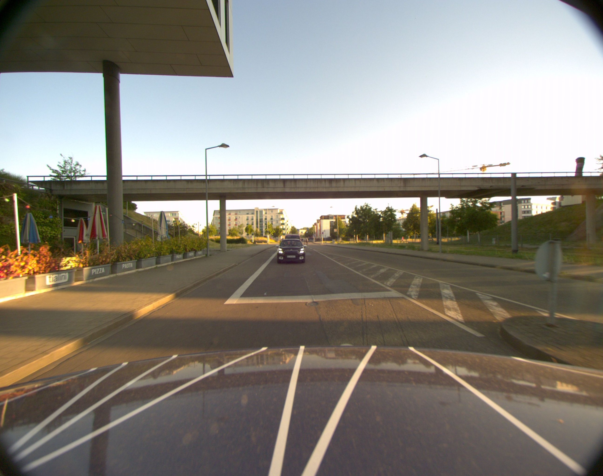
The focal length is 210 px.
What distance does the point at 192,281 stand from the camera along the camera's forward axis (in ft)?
25.4

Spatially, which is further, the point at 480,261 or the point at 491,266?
the point at 480,261

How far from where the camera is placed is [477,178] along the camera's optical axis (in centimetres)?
2058

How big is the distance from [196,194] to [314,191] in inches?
433

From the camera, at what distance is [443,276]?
8.90 metres

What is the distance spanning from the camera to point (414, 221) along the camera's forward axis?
5633cm

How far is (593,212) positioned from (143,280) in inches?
1966

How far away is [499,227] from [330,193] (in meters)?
38.5

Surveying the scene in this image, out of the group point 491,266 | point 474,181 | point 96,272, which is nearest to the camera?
point 96,272

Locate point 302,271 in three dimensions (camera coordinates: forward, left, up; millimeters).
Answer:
(10479, 18, -1520)

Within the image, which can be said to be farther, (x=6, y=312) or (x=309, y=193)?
(x=309, y=193)

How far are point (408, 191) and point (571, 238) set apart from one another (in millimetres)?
27199

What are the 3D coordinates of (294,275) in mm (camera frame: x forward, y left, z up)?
(9407, 351, -1544)

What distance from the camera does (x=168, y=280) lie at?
7969 mm

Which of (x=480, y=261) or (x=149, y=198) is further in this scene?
(x=149, y=198)

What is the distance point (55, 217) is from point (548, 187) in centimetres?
4604

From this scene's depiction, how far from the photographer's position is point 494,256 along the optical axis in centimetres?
1465

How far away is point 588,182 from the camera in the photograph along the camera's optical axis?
21236mm

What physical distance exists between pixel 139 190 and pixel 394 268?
71.6 feet

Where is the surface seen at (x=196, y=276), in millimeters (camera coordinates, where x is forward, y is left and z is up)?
(8655, 4352, -1489)

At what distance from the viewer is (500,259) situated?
13467mm

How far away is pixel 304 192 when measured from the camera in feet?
63.2

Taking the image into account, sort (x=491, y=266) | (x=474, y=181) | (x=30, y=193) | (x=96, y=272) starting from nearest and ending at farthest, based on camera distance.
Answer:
(x=96, y=272)
(x=491, y=266)
(x=30, y=193)
(x=474, y=181)
